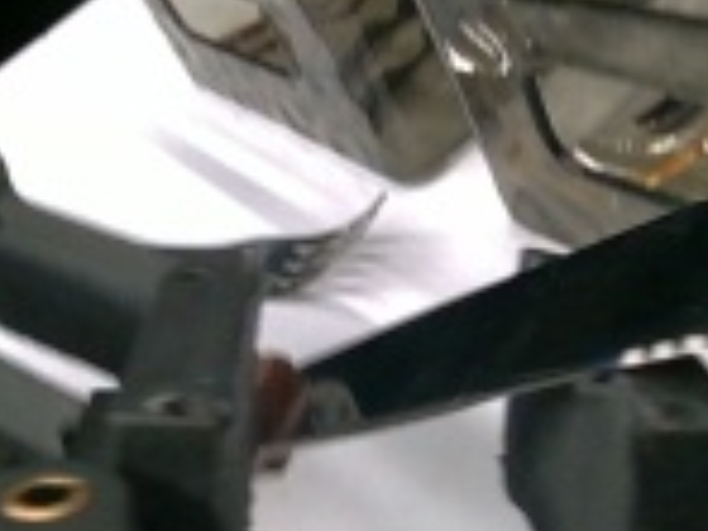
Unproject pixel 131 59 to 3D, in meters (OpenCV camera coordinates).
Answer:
(-0.099, -0.091, 0.455)

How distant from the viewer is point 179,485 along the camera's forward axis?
7.8cm

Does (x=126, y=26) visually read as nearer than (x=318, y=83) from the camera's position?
No

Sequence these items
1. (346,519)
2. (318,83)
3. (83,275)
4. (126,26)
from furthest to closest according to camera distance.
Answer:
(126,26) → (318,83) → (346,519) → (83,275)

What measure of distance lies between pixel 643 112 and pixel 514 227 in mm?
70

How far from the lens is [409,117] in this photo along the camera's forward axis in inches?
11.27

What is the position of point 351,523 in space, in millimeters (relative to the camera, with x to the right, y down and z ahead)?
(-1, 55, 225)

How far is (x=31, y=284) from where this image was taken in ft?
0.447

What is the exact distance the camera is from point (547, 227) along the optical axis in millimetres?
254

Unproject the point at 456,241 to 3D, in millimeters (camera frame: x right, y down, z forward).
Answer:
(26, -6, 276)

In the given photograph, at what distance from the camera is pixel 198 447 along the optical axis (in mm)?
77

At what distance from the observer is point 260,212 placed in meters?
0.324

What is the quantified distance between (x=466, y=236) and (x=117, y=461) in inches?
8.06

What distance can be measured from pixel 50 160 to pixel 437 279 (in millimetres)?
214

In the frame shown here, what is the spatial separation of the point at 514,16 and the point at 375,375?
0.340 ft

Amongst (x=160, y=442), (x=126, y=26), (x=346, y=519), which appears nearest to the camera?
(x=160, y=442)

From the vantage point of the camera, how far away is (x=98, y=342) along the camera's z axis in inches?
5.22

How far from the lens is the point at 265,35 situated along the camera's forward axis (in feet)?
1.006

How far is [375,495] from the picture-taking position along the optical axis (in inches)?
8.97

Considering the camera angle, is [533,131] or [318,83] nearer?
[533,131]

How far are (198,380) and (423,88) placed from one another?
0.212 metres

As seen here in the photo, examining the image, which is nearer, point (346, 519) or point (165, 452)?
point (165, 452)

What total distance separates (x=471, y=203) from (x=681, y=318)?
0.213m
